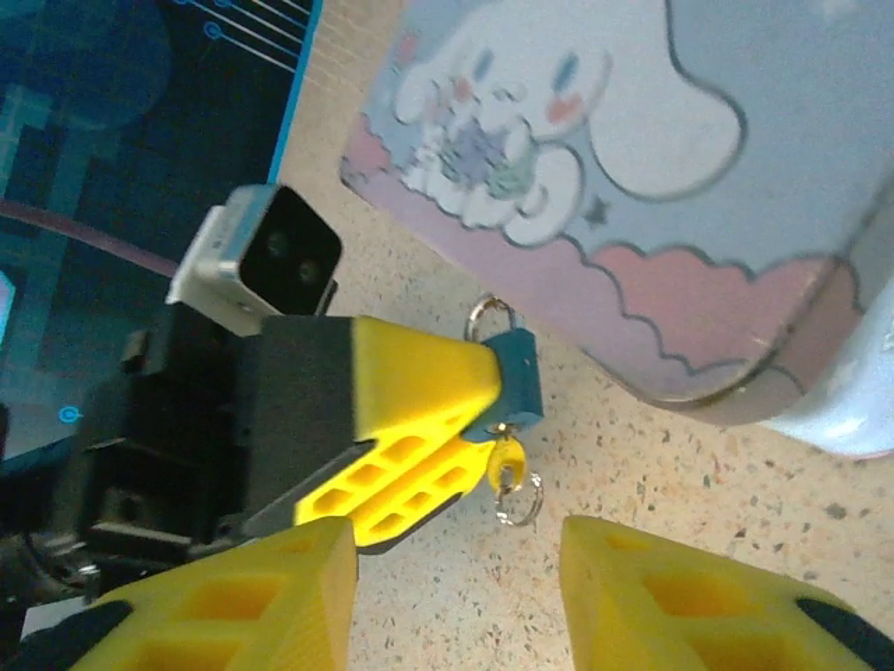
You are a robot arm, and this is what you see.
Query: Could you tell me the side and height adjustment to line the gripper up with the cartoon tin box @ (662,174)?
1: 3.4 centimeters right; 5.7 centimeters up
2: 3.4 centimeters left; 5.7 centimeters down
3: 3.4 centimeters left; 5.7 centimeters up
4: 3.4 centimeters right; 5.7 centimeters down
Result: 1
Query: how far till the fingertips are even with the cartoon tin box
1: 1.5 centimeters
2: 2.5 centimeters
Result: 2
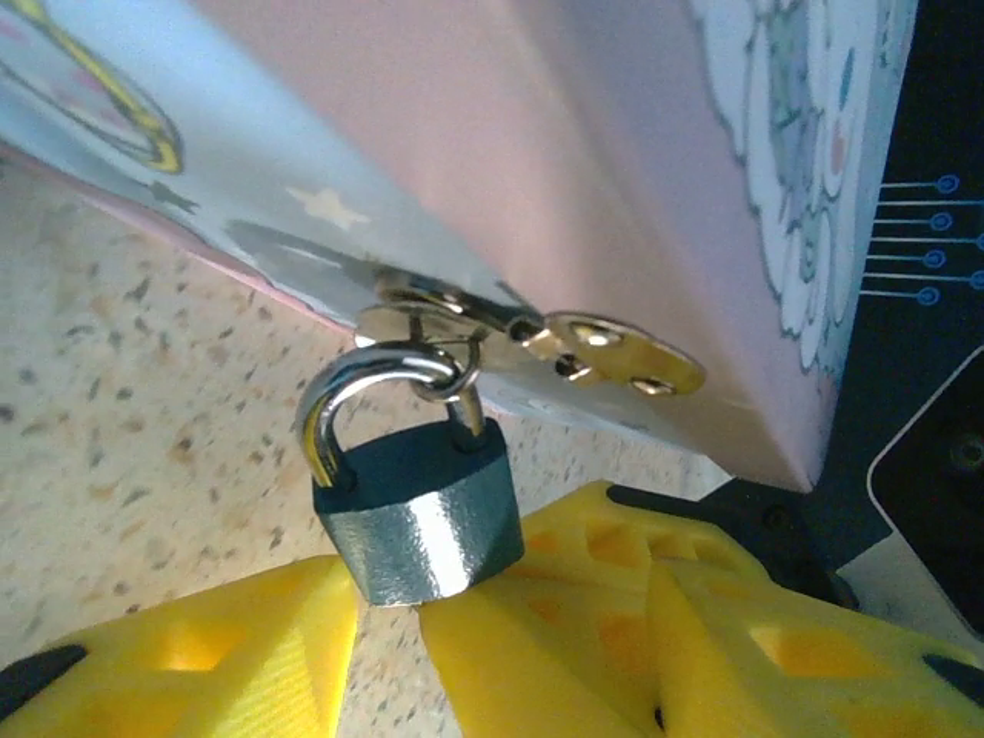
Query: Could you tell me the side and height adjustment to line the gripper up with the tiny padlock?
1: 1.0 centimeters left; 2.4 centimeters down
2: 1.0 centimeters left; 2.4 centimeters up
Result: 2
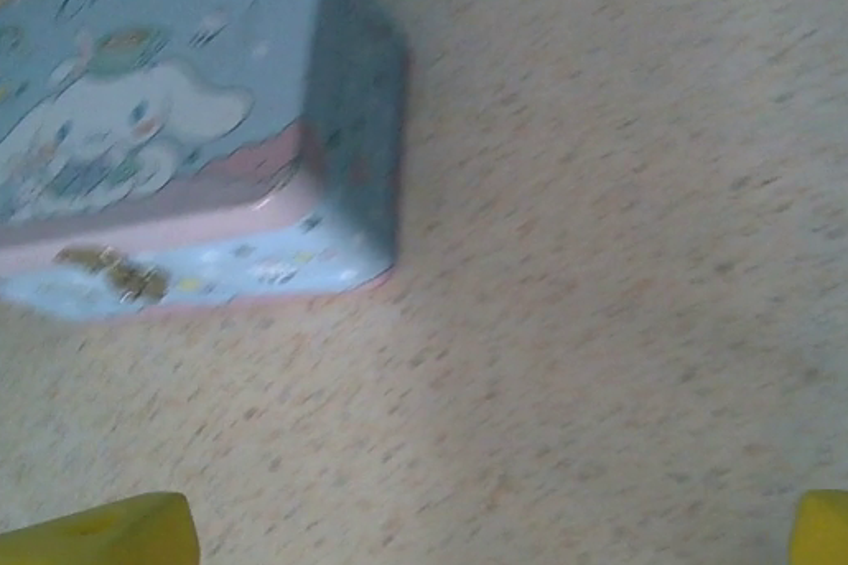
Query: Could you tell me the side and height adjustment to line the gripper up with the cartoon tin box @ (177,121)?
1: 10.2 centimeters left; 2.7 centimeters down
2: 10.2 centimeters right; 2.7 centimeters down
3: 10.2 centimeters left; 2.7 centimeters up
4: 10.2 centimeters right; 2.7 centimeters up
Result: 3
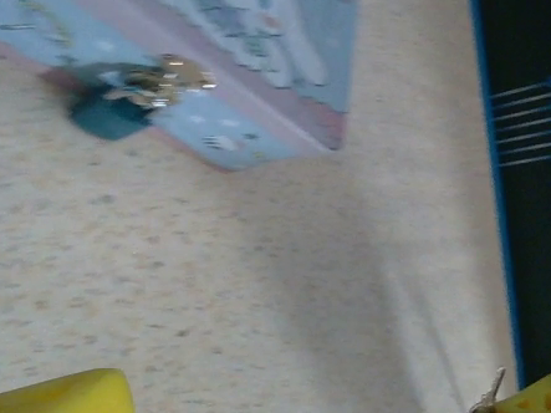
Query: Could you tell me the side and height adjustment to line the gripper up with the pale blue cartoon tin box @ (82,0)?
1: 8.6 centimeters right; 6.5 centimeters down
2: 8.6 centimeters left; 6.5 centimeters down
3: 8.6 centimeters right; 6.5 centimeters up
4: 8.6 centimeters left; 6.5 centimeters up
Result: 4
